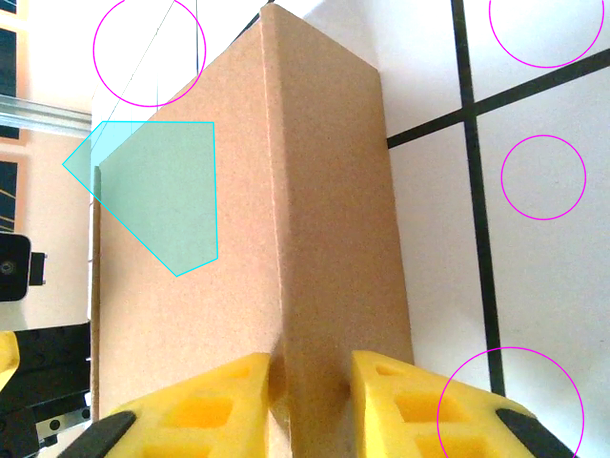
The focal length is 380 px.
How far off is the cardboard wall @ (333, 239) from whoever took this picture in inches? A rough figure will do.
around 4 in
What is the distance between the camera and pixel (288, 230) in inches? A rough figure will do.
around 4 in
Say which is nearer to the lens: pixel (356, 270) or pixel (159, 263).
pixel (356, 270)
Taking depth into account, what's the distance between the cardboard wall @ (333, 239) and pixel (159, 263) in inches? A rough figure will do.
around 3 in
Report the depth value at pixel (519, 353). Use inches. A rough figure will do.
around 4 in
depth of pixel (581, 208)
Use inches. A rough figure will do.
around 3 in
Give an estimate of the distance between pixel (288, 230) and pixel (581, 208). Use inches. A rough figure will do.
around 3 in
